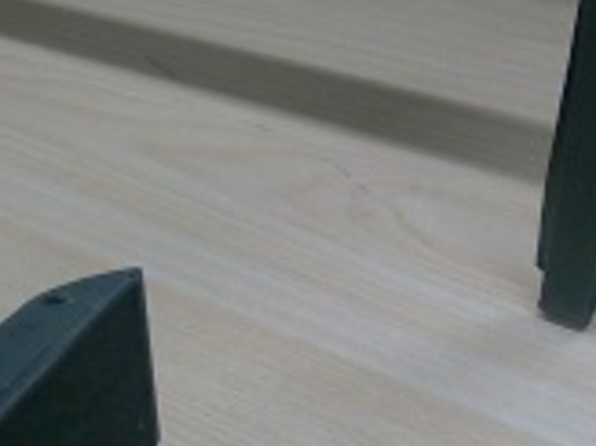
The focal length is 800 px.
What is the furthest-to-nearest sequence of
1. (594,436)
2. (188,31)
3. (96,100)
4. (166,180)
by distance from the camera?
(188,31) > (96,100) > (166,180) > (594,436)

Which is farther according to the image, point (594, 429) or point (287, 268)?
point (287, 268)

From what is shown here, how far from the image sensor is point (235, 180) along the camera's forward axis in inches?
4.33

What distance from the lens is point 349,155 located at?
0.378ft

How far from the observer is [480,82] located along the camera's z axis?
0.449 ft

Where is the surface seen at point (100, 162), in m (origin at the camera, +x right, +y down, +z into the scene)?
(-0.027, -0.008, 0.116)

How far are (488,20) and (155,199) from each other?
93 mm

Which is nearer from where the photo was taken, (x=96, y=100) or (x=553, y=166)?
(x=553, y=166)

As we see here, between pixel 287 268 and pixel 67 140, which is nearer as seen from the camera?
pixel 287 268

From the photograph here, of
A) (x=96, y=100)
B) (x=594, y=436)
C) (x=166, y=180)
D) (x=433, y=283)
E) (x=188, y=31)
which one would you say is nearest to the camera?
(x=594, y=436)

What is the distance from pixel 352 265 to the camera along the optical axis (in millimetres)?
92

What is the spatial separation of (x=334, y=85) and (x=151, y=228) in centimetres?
5.0

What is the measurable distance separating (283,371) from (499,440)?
22 millimetres

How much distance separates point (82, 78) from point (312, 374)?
8.4 cm

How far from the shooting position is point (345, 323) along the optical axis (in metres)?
0.083

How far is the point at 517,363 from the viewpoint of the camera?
0.076m

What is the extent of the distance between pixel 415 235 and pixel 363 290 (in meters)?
0.013

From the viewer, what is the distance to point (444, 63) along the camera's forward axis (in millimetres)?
145

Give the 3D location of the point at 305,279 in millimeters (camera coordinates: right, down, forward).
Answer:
(1, 6, 90)

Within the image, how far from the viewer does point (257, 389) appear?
76mm

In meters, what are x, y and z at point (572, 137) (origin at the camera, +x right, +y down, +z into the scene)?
(0.024, -0.008, 0.068)

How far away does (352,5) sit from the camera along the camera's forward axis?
0.572 feet
